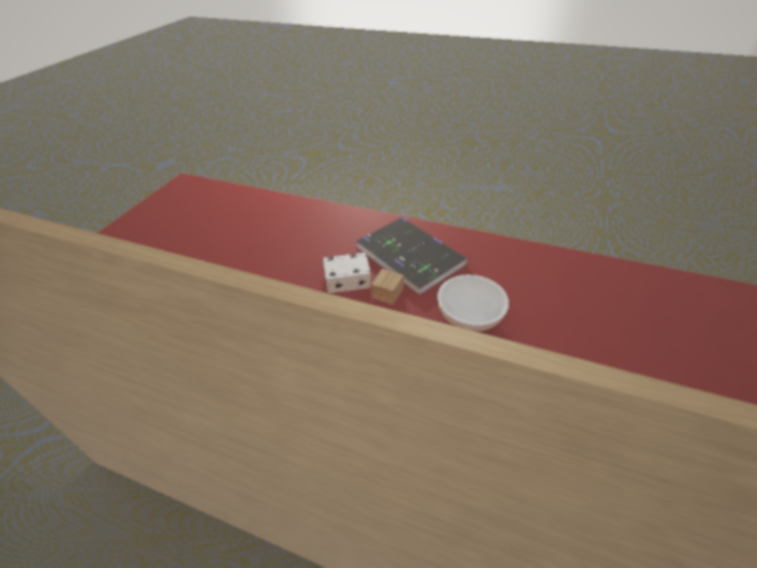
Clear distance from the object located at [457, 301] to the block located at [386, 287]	9 cm
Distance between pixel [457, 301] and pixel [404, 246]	21 cm
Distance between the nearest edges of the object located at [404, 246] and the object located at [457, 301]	6 cm
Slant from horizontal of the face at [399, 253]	0°
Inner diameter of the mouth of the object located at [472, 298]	13 cm
